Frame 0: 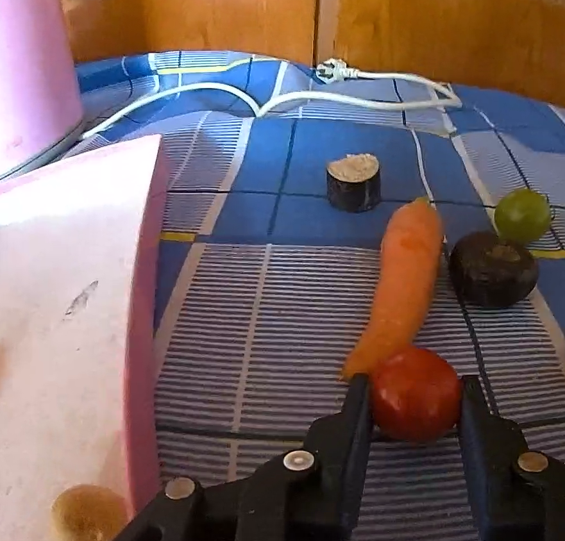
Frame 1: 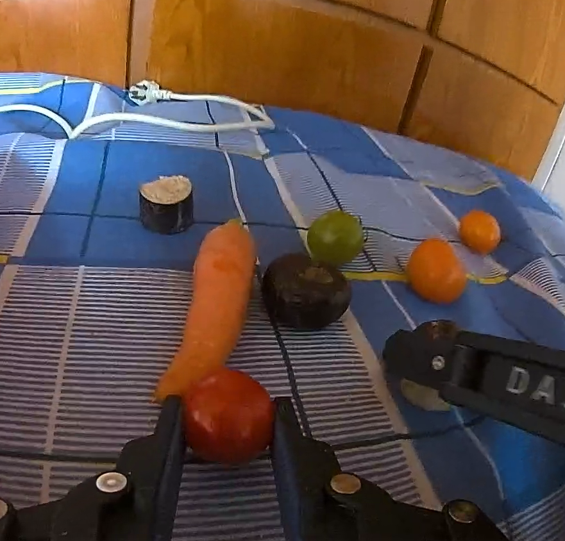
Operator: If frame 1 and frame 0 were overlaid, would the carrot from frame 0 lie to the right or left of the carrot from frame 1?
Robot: Right
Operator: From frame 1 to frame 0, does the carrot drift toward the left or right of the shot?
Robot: Right
